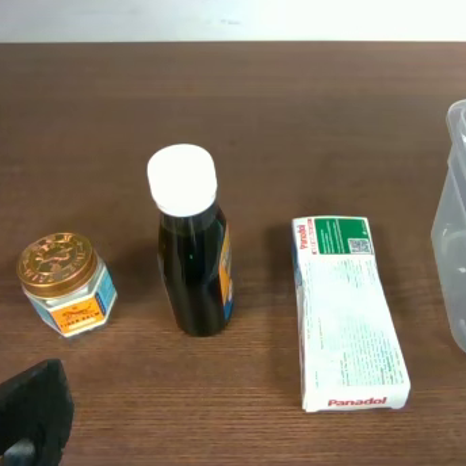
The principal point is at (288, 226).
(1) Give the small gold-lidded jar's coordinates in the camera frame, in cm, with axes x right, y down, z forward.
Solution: (-11.6, 3.1, 22.9)
